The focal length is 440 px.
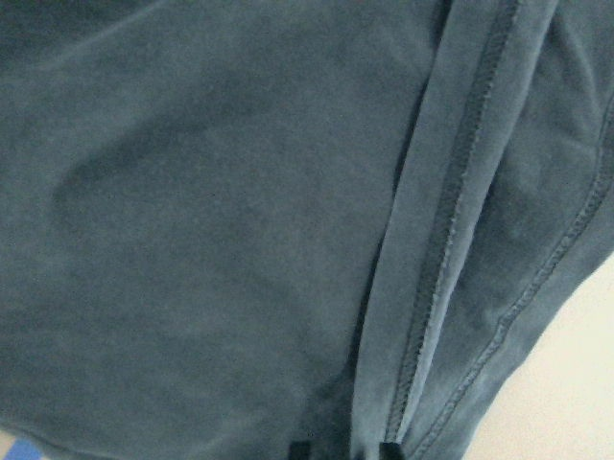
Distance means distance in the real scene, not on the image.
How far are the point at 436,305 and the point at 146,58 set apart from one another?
12.6cm

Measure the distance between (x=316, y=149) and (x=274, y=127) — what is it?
0.016 metres

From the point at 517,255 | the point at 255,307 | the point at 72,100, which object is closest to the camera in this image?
the point at 72,100

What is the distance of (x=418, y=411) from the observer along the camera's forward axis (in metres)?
0.171

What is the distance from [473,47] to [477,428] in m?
0.152

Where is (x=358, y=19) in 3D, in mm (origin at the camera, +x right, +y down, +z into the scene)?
(17, -73, 155)

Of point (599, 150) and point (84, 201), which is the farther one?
point (599, 150)

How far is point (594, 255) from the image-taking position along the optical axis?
181 mm

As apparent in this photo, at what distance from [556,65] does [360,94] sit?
0.084 metres

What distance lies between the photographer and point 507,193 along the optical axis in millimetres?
172

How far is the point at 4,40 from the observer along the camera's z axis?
0.400 feet

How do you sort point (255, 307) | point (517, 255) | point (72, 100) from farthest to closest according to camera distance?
point (517, 255), point (255, 307), point (72, 100)

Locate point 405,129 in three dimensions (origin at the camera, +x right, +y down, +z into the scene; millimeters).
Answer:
(36, -36, 164)

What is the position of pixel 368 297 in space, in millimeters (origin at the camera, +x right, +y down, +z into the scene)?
(22, 26, 165)

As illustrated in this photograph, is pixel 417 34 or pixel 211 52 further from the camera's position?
pixel 417 34

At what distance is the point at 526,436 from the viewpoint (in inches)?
7.55

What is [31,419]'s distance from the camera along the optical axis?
138 millimetres

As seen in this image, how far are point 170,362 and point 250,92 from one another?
9.3 cm

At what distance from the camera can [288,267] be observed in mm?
152

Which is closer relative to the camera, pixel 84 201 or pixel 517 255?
pixel 84 201

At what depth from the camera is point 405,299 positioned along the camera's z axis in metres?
0.161

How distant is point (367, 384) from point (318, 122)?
9.6 cm

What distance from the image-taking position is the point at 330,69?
0.154 meters
